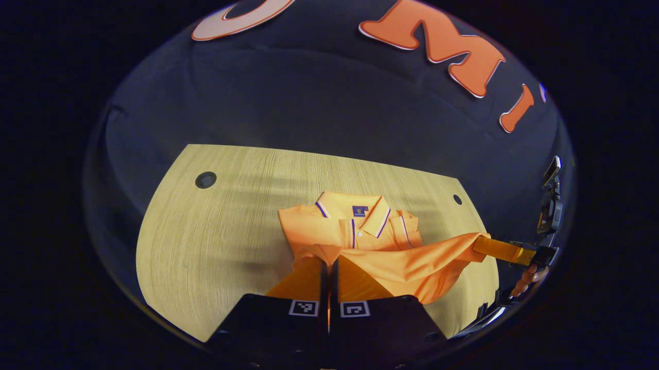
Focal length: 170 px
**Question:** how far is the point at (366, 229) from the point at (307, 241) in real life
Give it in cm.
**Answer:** 12.7 cm.

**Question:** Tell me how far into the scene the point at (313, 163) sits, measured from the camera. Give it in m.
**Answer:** 0.461 m.

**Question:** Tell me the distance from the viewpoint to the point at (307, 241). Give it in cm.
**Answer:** 28.6 cm.

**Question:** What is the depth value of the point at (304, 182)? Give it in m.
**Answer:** 0.401 m.

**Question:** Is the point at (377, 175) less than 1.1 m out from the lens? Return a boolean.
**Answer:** True

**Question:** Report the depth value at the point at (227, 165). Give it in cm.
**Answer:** 37.4 cm.

